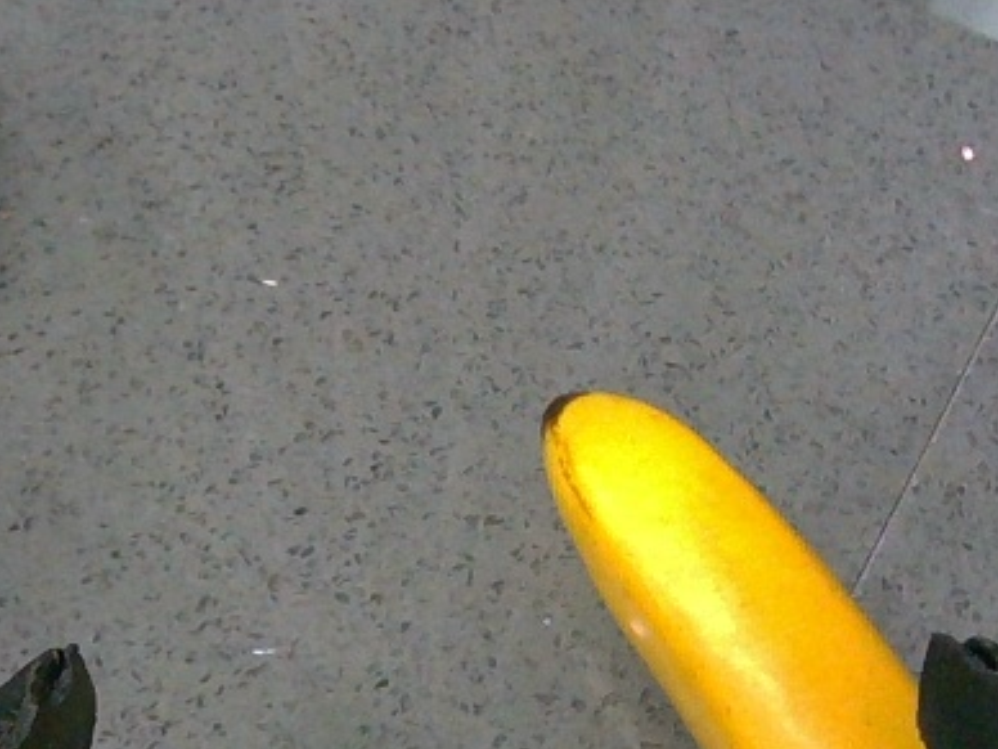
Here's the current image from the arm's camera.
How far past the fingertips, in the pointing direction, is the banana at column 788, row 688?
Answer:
0.047 m
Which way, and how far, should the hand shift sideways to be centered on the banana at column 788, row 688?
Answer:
0.056 m to the right
